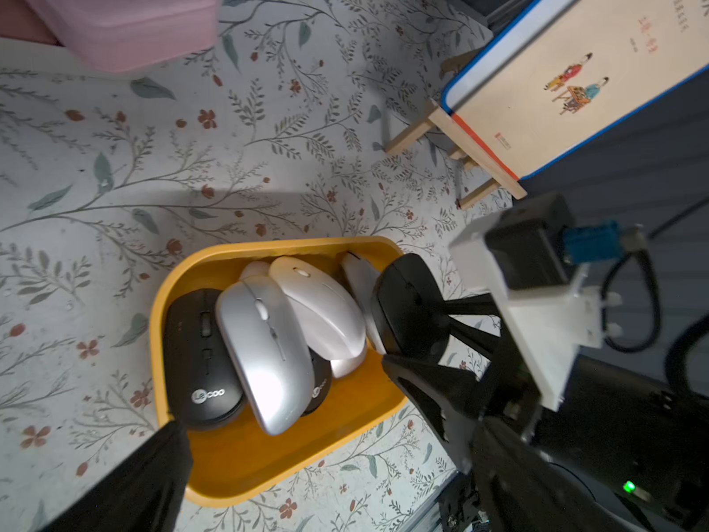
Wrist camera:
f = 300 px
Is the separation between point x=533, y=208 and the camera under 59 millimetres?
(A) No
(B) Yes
(A)

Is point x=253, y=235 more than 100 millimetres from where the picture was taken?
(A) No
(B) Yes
(B)

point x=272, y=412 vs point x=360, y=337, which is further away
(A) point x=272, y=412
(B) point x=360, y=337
(B)

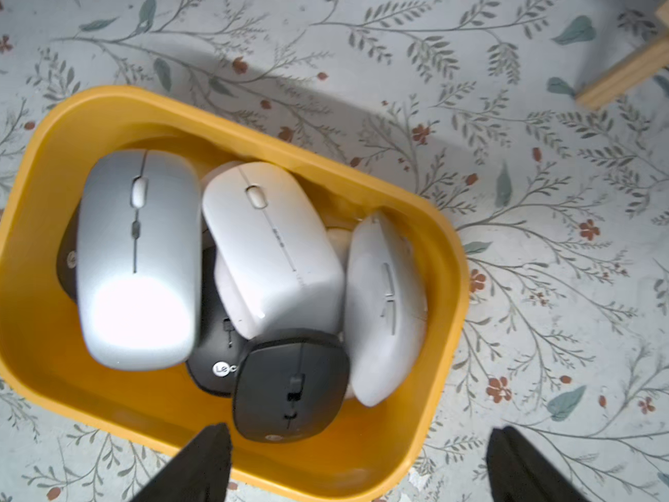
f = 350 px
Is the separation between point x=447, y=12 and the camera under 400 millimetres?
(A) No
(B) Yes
(B)

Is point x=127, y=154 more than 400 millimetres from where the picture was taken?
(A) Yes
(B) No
(B)

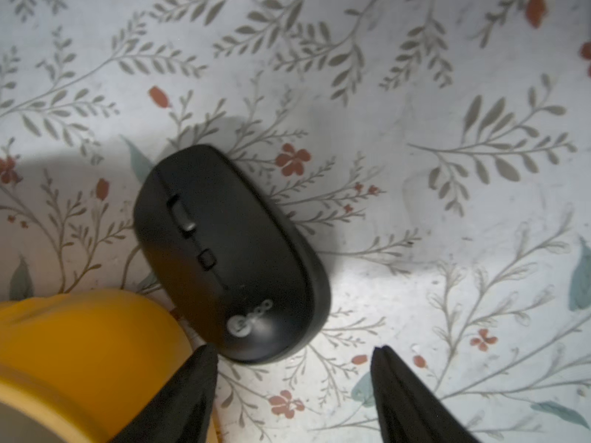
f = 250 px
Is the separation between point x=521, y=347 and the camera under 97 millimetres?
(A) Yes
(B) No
(B)

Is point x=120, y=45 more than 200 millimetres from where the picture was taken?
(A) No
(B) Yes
(A)

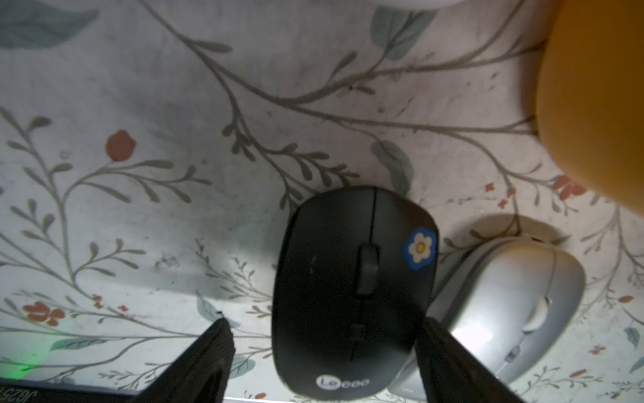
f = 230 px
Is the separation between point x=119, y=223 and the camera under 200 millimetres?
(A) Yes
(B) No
(A)

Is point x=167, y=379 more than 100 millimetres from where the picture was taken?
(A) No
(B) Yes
(A)

